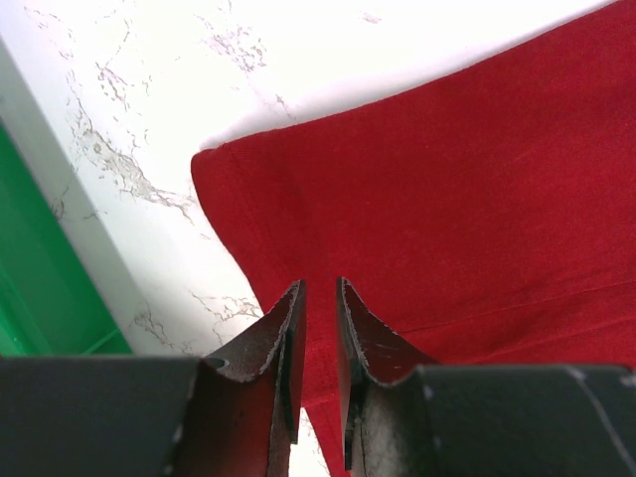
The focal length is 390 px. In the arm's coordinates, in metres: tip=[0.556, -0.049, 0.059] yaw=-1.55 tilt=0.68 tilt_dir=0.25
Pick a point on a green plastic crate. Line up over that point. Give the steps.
Green plastic crate: pixel (54, 313)
Where the gripper would land: (334, 262)
Gap right in the image ~ -0.124 m
Gap up in the image ~ -0.019 m
Image right, in the arm's axes = (cos(yaw), sin(yaw)) = (cos(-1.55), sin(-1.55)) = (0.021, -1.000)
Image up, in the arm's axes = (-sin(yaw), cos(yaw)) = (1.000, 0.021)
Move = gap right * image right + gap up * image up = -0.124 * (0.021, -1.000) + (-0.019) * (1.000, 0.021) = (-0.022, 0.124) m
Target = tip + move = (0.556, -0.049) + (-0.022, 0.124) = (0.534, 0.075) m
Length of the move = sqrt((-0.022)**2 + 0.124**2) = 0.126 m
Already lined up (within 0.02 m)? 0.126 >= 0.02, so no
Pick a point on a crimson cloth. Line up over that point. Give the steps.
Crimson cloth: pixel (469, 198)
Where the gripper would land: (334, 262)
Gap right in the image ~ 0.059 m
Gap up in the image ~ 0.031 m
Image right, in the arm's axes = (cos(yaw), sin(yaw)) = (cos(-1.55), sin(-1.55)) = (0.021, -1.000)
Image up, in the arm's axes = (-sin(yaw), cos(yaw)) = (1.000, 0.021)
Move = gap right * image right + gap up * image up = 0.059 * (0.021, -1.000) + 0.031 * (1.000, 0.021) = (0.032, -0.058) m
Target = tip + move = (0.556, -0.049) + (0.032, -0.058) = (0.588, -0.107) m
Length of the move = sqrt(0.032**2 + (-0.058)**2) = 0.066 m
Already lined up (within 0.02 m)? 0.066 >= 0.02, so no
